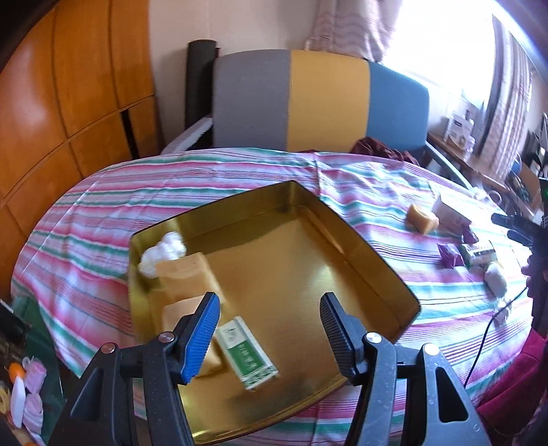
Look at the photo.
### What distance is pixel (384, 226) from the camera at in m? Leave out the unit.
0.337

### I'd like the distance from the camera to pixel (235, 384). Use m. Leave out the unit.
0.180

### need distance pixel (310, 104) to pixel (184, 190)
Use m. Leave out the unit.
0.753

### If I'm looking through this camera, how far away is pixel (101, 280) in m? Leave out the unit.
0.261

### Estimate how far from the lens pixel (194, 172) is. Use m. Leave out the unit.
0.473

